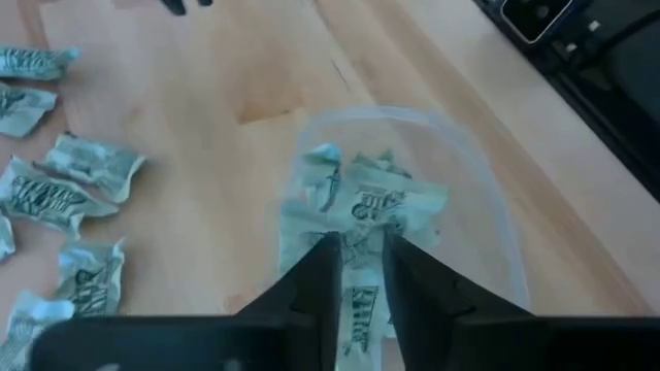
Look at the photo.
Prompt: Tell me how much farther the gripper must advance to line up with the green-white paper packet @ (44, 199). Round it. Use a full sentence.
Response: Ignoring sideways offset, the green-white paper packet @ (44, 199) is ahead of the fingertips along the approach axis by 5 centimeters.

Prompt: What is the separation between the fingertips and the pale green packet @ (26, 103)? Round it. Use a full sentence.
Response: Measured at the fingertips, my distance to the pale green packet @ (26, 103) is 21 centimeters.

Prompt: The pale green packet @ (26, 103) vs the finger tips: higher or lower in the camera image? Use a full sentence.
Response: The pale green packet @ (26, 103) is higher in the camera image.

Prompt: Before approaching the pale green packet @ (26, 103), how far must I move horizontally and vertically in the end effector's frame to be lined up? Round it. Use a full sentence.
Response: To center the pale green packet @ (26, 103) on the tool axis, the gripper moves 18 centimeters to the left and 4 centimeters up.

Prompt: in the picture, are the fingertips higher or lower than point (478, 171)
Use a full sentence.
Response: In the picture, the fingertips appear lower than point (478, 171).

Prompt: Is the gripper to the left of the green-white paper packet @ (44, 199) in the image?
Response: no

